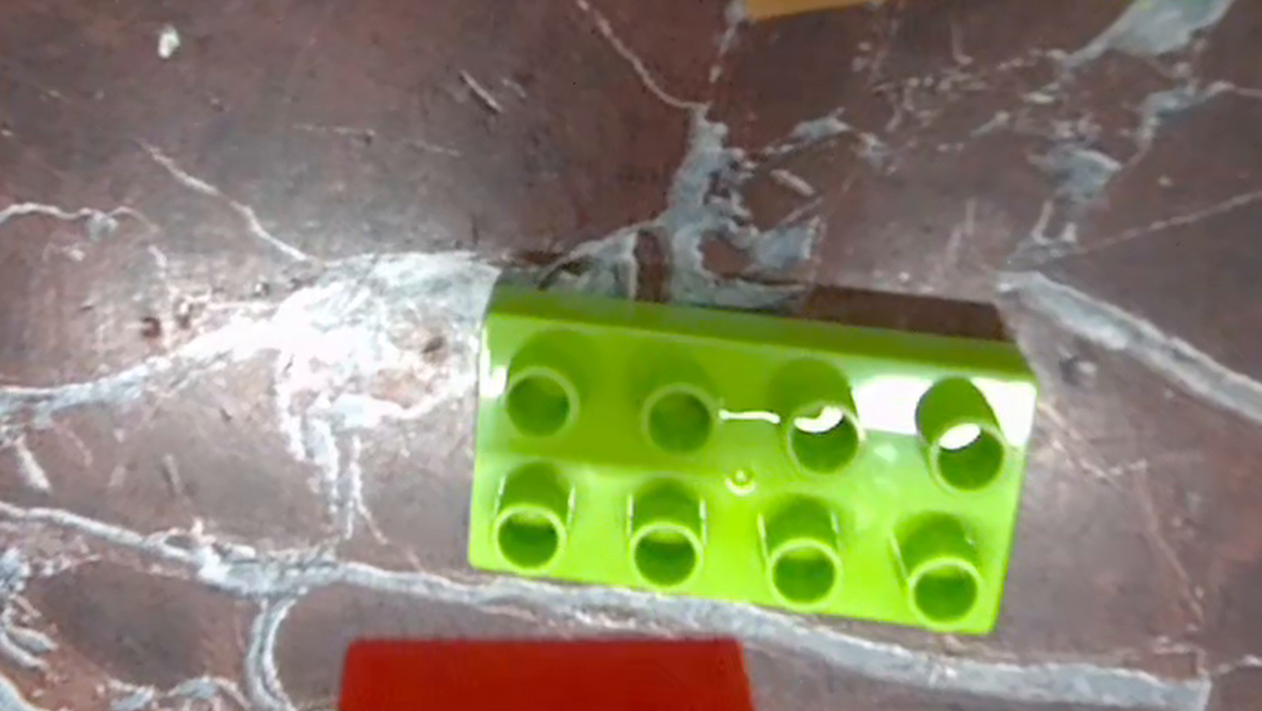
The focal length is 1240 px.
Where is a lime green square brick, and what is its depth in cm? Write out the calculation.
Position in the image: (696, 451)
Opposite edges: (734, 600), (766, 317)
Apparent span = √((766 − 734)² + (600 − 317)²) = 285 px
True span ≈ 3.3 cm
Depth = focal length × true span ÷ apparent span = 1240 × 3.3 ÷ 285 = 14.4 cm
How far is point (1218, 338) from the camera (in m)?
0.15
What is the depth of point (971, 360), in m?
0.14
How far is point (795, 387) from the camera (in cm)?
14.2
